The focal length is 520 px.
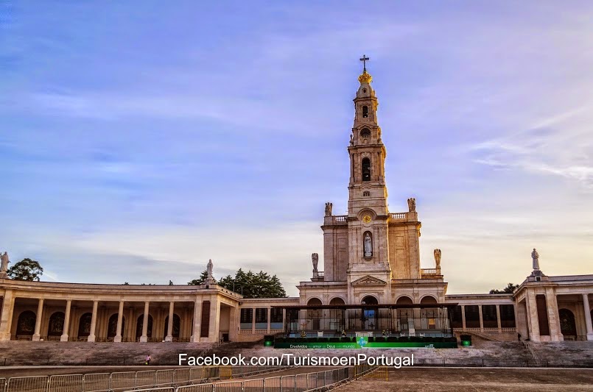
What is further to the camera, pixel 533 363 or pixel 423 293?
pixel 423 293

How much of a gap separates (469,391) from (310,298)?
4343 cm

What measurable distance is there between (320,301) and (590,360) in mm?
31991

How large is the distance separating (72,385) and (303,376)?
10119 millimetres

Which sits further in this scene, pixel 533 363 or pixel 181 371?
pixel 533 363

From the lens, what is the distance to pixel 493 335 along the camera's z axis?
64.9 m

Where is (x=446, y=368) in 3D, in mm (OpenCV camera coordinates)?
(12058, 13890, 41688)

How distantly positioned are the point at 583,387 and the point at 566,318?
131ft

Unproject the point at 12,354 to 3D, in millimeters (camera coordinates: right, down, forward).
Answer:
(-28249, 15849, 51750)

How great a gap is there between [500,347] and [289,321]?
26.4 m

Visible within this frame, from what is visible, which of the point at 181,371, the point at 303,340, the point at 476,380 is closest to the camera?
the point at 181,371

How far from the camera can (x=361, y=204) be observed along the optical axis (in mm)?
70000

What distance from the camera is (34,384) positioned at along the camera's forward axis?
68.9 feet

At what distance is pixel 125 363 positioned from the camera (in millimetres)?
50312

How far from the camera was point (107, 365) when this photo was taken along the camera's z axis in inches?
1897

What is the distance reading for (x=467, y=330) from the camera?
216 ft

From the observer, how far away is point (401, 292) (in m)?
65.5

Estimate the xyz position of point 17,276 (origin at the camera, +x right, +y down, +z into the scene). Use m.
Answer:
(-41.48, 12.04, 77.19)

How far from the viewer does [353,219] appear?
69312mm

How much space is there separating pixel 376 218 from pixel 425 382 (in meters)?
39.8

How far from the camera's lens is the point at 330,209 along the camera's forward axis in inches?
2965

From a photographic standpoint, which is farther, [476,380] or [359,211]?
[359,211]

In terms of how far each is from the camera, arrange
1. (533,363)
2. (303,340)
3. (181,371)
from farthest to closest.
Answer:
1. (303,340)
2. (533,363)
3. (181,371)
